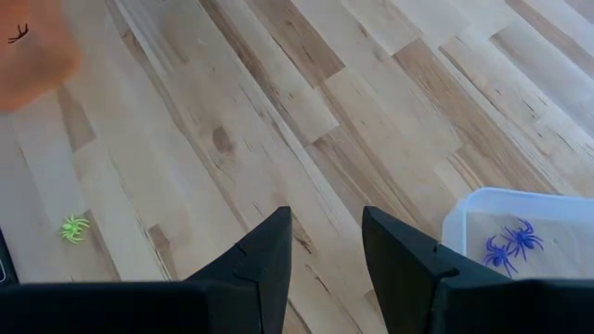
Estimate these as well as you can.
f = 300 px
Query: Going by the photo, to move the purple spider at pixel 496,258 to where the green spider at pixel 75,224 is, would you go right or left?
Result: Left.
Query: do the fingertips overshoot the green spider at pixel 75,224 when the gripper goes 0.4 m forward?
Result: Yes.
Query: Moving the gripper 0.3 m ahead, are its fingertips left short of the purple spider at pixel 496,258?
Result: No.
